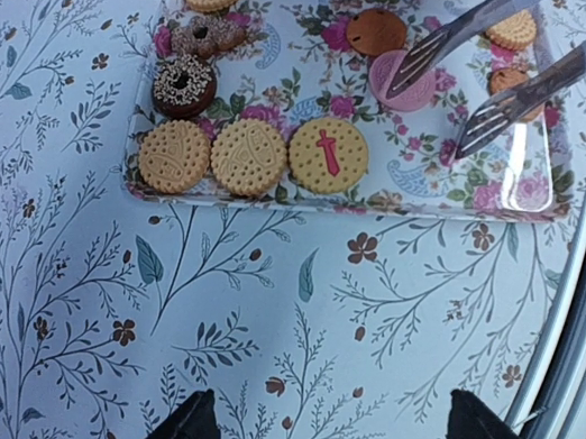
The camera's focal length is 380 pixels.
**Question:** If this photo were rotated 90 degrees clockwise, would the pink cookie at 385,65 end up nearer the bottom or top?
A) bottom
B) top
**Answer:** A

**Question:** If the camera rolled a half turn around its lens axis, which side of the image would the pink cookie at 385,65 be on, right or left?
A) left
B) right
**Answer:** A

